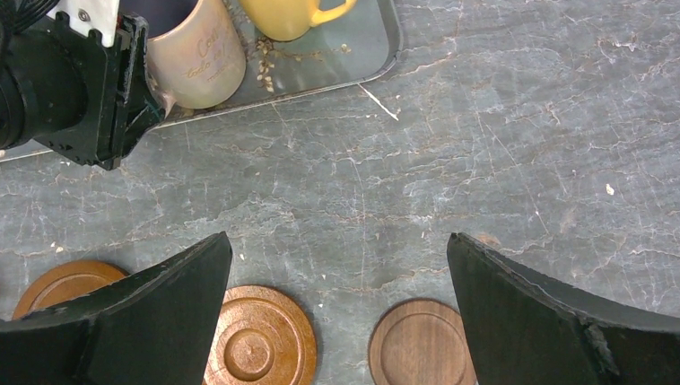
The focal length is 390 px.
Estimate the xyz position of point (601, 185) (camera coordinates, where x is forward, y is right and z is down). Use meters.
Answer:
(0.345, 0.235, -0.006)

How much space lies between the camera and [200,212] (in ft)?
1.128

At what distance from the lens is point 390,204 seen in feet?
1.127

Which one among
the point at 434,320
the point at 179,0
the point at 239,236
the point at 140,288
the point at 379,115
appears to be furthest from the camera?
the point at 379,115

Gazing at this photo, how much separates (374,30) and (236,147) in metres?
0.175

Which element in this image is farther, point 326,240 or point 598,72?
point 598,72

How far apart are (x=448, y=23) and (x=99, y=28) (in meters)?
0.305

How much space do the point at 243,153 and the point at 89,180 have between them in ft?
0.467

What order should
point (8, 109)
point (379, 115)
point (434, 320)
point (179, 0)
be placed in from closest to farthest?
1. point (8, 109)
2. point (179, 0)
3. point (434, 320)
4. point (379, 115)

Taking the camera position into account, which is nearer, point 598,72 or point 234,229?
point 234,229

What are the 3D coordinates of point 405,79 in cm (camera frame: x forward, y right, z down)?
(37.0, 6.2, -10.8)

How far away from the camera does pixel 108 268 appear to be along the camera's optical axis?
1.060 ft

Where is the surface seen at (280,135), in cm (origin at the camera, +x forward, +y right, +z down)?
(35.9, -5.5, -5.2)

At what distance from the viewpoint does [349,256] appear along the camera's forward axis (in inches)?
13.14

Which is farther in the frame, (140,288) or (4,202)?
(4,202)

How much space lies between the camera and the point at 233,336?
31.3 centimetres

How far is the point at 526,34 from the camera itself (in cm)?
38.0

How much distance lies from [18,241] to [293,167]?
251 mm

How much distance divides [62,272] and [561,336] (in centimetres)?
37.4

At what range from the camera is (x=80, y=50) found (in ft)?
0.691

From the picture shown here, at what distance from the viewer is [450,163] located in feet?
1.152

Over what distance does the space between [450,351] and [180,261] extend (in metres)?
0.265

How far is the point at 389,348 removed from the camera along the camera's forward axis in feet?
1.022
